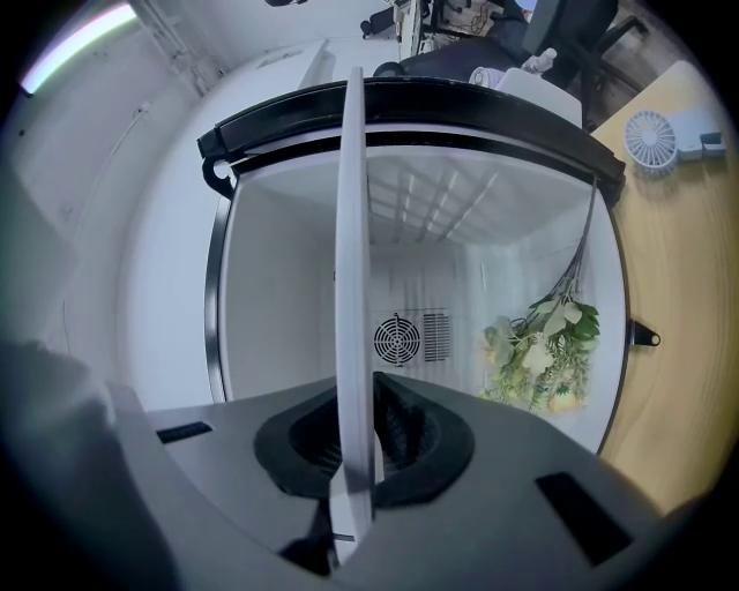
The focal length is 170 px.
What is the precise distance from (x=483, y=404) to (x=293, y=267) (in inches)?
8.58

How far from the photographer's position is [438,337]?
299 mm

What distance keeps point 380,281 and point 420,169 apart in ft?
0.674

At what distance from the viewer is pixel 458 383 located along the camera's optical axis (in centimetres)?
29.0

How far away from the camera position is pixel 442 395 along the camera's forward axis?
0.237ft

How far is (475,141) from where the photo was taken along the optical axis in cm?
10.5

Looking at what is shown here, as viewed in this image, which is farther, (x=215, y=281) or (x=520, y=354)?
(x=520, y=354)

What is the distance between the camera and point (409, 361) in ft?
0.983

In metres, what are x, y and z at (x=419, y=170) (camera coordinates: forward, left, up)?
(0.128, -0.042, 0.103)

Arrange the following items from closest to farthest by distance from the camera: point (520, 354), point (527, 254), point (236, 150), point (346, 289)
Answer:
point (346, 289)
point (236, 150)
point (520, 354)
point (527, 254)

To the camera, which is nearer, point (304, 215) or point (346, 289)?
point (346, 289)

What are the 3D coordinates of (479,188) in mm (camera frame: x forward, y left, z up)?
(143, -109, 103)

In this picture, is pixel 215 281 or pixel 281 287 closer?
pixel 215 281

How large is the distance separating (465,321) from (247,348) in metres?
0.329

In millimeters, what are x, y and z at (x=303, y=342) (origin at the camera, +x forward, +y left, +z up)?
(217, 88, -67)

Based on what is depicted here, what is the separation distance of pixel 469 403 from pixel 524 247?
0.338 meters

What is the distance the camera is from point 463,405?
0.202ft

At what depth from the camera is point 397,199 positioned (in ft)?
0.555

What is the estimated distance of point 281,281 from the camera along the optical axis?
0.178 meters

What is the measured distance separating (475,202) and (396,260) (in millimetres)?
167

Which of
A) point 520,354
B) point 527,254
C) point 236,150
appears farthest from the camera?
point 527,254

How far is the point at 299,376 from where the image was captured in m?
0.201

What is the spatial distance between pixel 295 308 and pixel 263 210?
116 millimetres
